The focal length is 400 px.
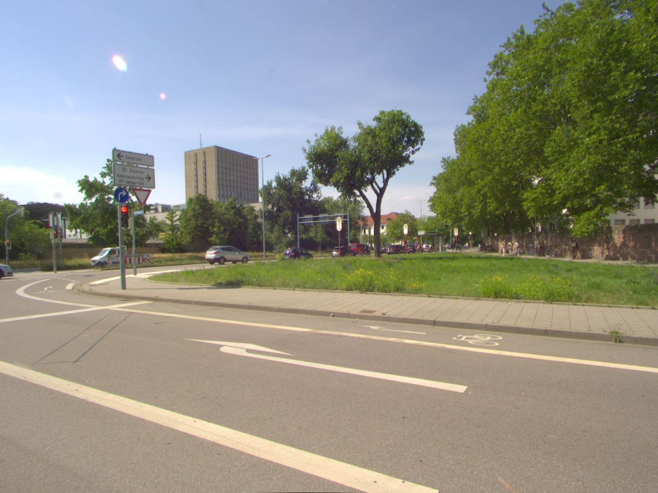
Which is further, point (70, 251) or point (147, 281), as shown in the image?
point (70, 251)

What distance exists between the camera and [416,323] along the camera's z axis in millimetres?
8659

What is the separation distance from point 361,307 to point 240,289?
5.71m

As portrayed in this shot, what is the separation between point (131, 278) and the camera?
20.2 m

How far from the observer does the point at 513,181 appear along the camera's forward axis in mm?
34529

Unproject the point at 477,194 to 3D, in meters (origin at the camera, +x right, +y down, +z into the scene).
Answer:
(15.59, -5.23, 43.60)

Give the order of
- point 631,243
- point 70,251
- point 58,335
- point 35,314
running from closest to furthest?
point 58,335 → point 35,314 → point 631,243 → point 70,251

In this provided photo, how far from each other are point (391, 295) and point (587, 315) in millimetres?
4796

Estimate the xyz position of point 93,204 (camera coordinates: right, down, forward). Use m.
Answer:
(-32.89, -5.63, 54.60)

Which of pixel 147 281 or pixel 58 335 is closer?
pixel 58 335

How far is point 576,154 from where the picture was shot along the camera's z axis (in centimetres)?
2596

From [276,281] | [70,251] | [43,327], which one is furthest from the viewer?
[70,251]

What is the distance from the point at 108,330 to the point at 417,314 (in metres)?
6.56

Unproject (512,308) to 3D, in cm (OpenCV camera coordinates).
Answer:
(425, 140, 963)

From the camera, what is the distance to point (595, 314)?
886cm

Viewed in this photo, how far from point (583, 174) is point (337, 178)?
14.6 m

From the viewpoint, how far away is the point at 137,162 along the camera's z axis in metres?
15.6

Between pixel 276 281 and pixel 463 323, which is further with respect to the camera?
pixel 276 281

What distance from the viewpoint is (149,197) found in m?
15.9

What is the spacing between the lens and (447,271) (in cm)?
1805

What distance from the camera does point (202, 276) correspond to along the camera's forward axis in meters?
18.2

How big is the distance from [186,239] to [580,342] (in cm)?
7118

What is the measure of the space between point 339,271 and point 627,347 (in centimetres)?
1158
